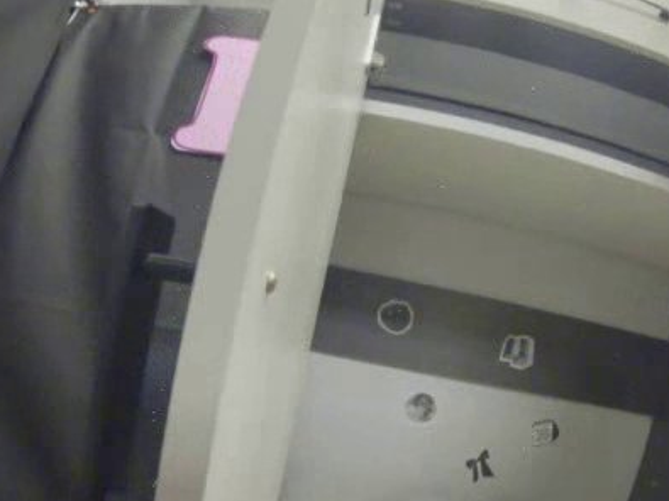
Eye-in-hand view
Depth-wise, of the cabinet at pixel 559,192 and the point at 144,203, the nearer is the cabinet at pixel 559,192.
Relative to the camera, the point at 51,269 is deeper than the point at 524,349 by 245mm.
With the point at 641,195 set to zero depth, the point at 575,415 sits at 175mm.
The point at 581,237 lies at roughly 701mm from the camera.
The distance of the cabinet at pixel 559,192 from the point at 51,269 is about 886mm.
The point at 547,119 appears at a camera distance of 738mm.
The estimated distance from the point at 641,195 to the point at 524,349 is 303mm.
